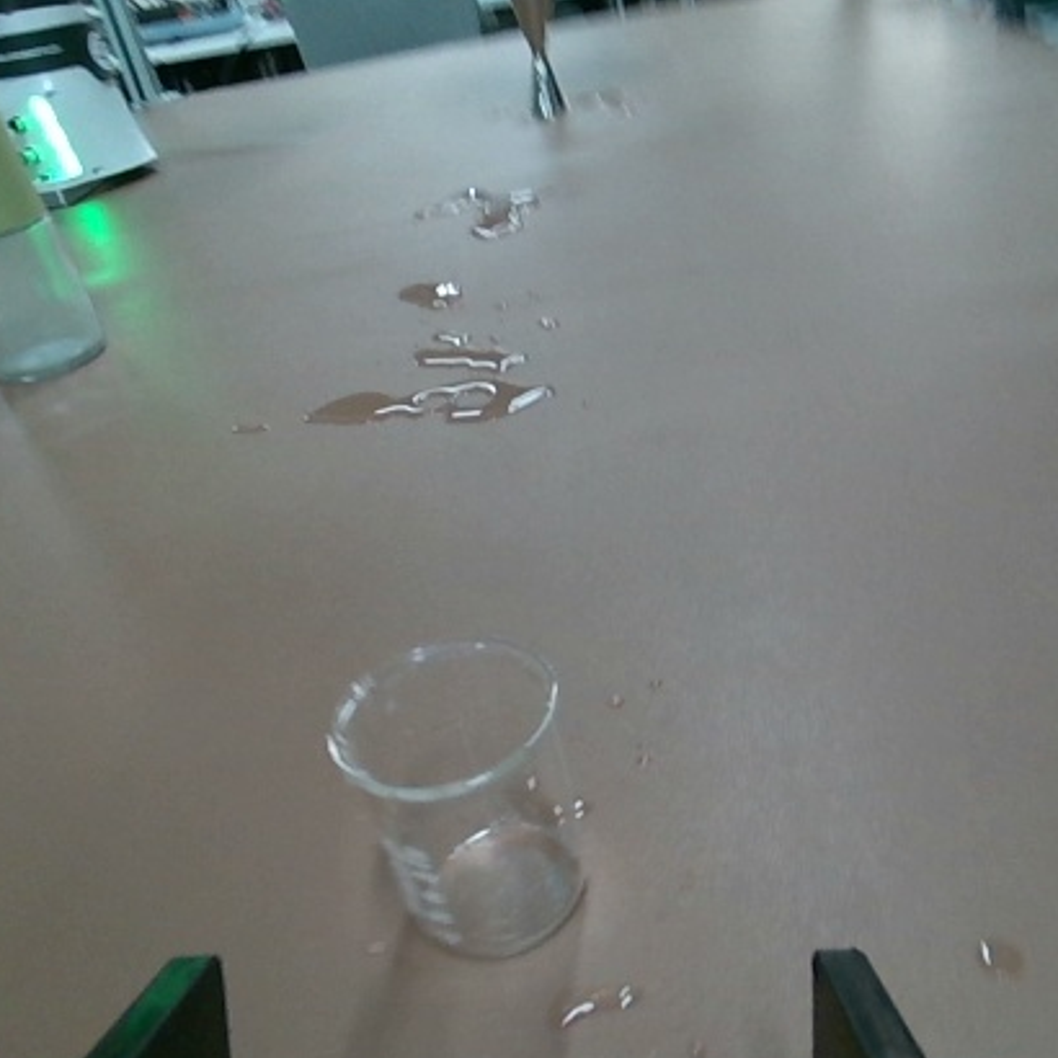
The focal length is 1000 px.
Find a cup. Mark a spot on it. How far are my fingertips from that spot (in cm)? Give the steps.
Where the fingertips would meet: pixel (522, 963), depth ≈ 16.4 cm
Cup: pixel (442, 736), depth ≈ 30.0 cm
Forward = object depth − fingertip depth = 30.0 − 16.4 = 13.6 cm
Right of the fingertips ≈ -3.3 cm
Down from the fingertips ≈ -1.9 cm
Straight-line distance = √(forward² + right² + down²) = √(13.6² + (-3.3)² + (-1.9)²) = 14.1 cm
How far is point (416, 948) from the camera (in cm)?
24.1
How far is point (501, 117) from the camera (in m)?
1.067
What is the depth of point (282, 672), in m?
0.338
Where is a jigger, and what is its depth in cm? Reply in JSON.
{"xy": [550, 104], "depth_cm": 104.8}
